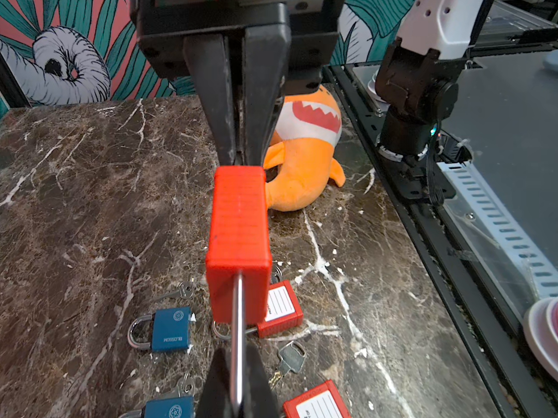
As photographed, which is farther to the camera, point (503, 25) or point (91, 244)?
point (503, 25)

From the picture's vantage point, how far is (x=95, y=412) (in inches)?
9.67

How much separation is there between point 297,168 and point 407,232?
152mm

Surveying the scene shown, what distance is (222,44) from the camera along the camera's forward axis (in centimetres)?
12.5

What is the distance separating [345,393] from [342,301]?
80 mm

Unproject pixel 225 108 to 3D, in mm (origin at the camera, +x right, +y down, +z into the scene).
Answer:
(-24, -42, 128)

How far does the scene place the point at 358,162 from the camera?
475 mm

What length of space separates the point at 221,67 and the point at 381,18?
660 millimetres

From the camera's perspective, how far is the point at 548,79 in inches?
25.39

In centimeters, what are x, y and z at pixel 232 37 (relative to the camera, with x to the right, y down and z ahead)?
(-2.2, -7.3, 12.9)

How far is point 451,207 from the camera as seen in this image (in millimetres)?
416

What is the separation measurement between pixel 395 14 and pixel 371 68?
10.6 centimetres

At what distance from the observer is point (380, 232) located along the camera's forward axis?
0.390 meters

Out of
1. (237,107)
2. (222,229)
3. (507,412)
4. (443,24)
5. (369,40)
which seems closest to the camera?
(222,229)

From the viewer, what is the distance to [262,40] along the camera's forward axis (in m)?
0.124

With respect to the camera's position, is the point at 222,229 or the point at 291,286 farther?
the point at 291,286

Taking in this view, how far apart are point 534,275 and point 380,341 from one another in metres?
0.184

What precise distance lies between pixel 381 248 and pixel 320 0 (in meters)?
0.290

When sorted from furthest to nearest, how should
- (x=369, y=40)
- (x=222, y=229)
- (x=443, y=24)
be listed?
(x=369, y=40), (x=443, y=24), (x=222, y=229)

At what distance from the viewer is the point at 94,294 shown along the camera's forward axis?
0.312 metres

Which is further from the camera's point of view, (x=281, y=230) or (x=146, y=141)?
(x=146, y=141)

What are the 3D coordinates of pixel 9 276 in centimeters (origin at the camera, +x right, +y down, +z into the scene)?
(-32.7, 7.7, 31.9)

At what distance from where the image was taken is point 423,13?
34.6cm
